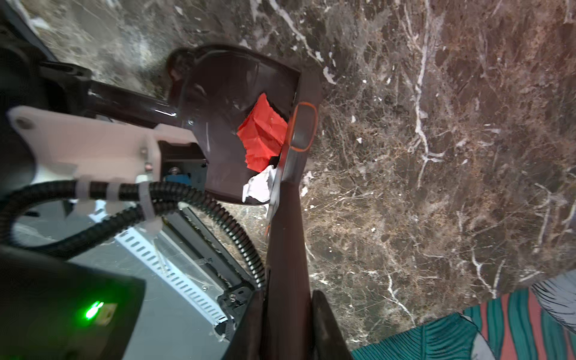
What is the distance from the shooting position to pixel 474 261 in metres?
0.384

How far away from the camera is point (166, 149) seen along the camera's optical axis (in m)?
0.139

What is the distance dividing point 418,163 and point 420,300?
1.007 ft

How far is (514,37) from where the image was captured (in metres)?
0.227

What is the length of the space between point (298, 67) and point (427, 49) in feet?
0.480

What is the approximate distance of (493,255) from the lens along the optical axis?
15.00 inches

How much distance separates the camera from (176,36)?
21.0cm

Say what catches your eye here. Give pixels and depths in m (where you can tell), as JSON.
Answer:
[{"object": "crumpled red scrap", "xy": [263, 133], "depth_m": 0.238}, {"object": "white scrap", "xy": [259, 188], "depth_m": 0.282}, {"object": "hand brush", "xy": [285, 233]}]

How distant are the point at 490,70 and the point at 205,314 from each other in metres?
0.567

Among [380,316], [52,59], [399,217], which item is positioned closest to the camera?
[52,59]

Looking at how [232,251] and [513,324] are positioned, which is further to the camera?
[513,324]

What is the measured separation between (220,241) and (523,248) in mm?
554

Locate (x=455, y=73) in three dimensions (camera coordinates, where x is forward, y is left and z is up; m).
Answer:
(0.240, -0.202, 0.126)

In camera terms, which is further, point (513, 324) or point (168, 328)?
point (513, 324)

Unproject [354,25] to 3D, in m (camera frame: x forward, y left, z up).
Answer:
(0.214, -0.073, 0.160)

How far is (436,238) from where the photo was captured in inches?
13.91

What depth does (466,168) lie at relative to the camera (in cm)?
29.7

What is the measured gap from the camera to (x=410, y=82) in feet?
0.793
